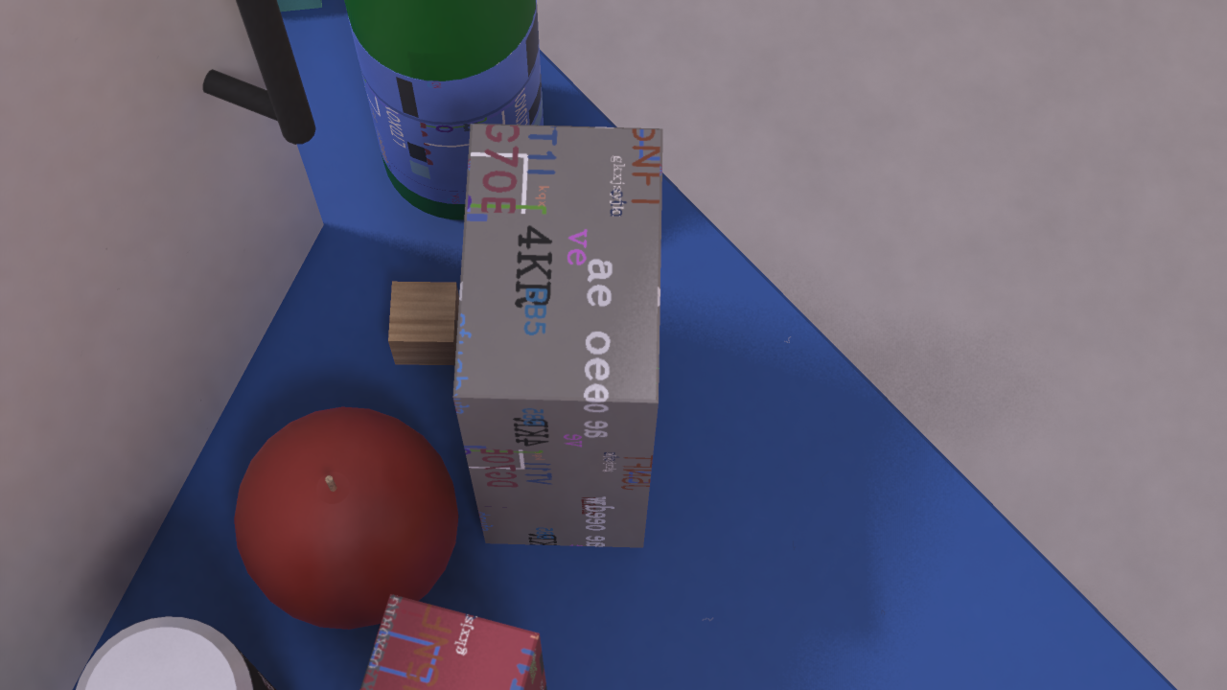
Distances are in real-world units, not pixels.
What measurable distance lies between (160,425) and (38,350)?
117 millimetres

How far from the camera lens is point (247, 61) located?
56.9 cm

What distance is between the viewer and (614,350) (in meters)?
0.51

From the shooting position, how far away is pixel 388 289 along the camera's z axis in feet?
2.29

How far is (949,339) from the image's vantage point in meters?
1.45

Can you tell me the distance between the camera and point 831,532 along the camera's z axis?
66.3 cm

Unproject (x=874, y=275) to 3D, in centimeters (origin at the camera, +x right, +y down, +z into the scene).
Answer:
(22.3, -5.9, 147.2)

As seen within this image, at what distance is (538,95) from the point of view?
0.67 m

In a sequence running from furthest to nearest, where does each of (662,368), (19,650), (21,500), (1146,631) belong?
1. (1146,631)
2. (662,368)
3. (19,650)
4. (21,500)

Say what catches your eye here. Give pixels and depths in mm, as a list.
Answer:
- box (561, 331): 513 mm

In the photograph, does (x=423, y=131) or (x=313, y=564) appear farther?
(x=423, y=131)

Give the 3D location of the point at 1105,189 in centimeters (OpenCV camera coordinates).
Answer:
(43.0, -13.6, 150.4)

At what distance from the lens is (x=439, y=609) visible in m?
0.46

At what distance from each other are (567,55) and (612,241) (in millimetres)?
1050

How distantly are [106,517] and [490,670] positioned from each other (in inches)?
8.26

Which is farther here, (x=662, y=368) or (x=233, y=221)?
(x=662, y=368)

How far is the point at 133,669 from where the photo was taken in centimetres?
50.6

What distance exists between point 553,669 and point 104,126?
0.877 feet
